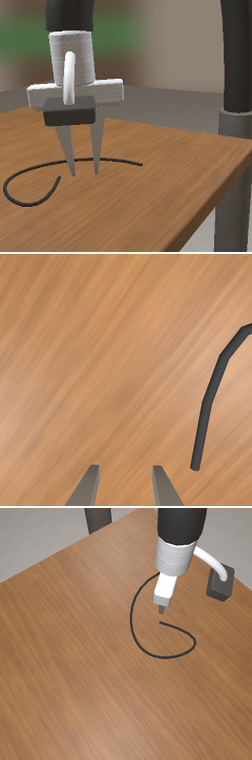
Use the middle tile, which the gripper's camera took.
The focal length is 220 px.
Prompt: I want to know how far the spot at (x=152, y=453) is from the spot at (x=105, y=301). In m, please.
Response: 0.09 m

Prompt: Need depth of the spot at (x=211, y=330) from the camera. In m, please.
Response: 0.12 m

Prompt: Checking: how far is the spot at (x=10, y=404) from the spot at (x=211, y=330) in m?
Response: 0.12 m

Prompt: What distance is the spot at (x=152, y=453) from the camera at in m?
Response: 0.14 m

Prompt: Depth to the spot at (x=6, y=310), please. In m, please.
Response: 0.12 m

